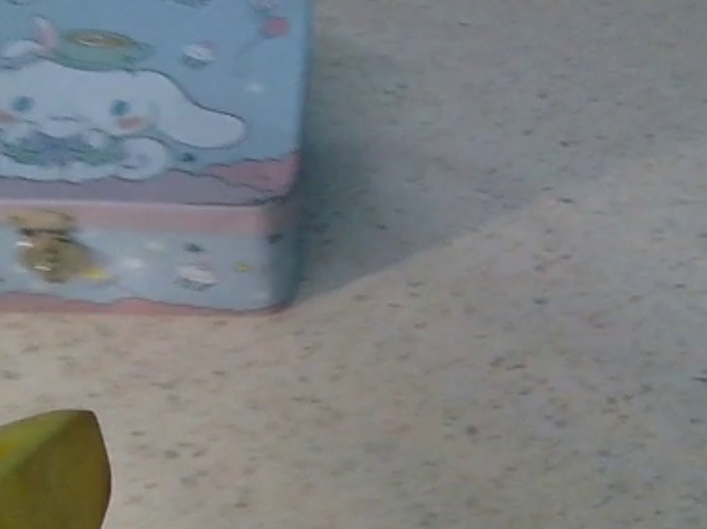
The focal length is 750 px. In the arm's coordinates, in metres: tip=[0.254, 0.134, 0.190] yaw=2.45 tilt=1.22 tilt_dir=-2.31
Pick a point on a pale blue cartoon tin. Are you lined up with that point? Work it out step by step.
Pale blue cartoon tin: at (68, 131)
Spot straight below the gripper: below the image
Gap right in the image ≈ -0.112 m
Gap up in the image ≈ 0.153 m
Image right, in the arm's axes = (cos(yaw), sin(yaw)) = (cos(2.45), sin(2.45)) = (-0.770, 0.638)
Image up, in the arm's axes = (-sin(yaw), cos(yaw)) = (-0.638, -0.770)
Move = gap right · image right + gap up · image up = -0.112 · (-0.770, 0.638) + 0.153 · (-0.638, -0.770) = (-0.011, -0.189) m
Target = tip + move = (0.254, 0.134) + (-0.011, -0.189) = (0.243, -0.055) m
Distance to move = √((-0.011)² + (-0.189)²) = 0.189 m
Lined up (within 0.02 m)? 0.189 ≥ 0.02, so no
